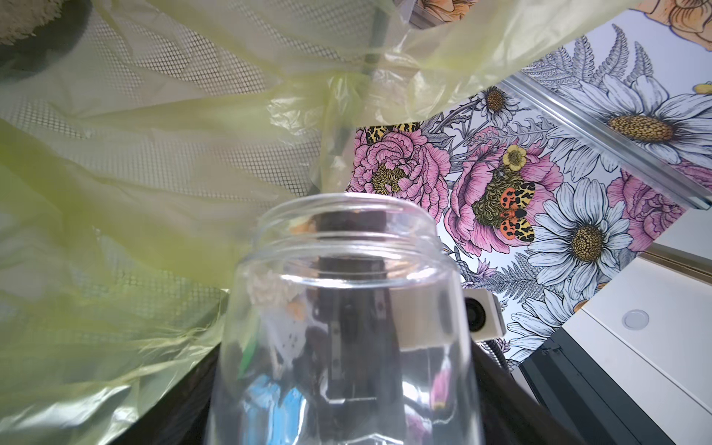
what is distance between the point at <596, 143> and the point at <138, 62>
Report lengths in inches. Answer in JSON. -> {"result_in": 36}
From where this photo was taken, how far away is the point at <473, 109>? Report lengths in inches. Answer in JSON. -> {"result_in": 27}
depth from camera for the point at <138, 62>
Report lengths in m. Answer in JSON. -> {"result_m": 0.21}
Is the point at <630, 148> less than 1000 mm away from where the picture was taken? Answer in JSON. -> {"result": true}
